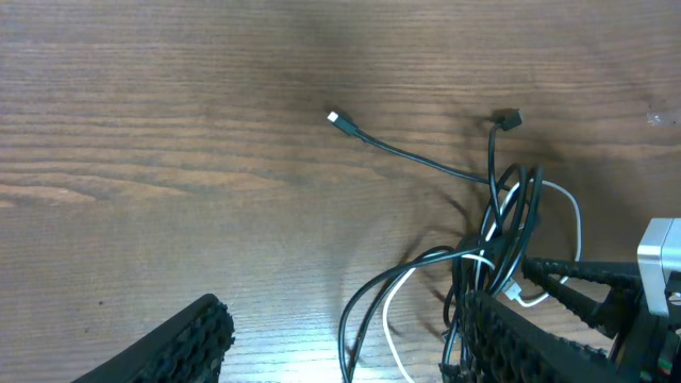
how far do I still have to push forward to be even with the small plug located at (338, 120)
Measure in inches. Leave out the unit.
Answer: 9.5
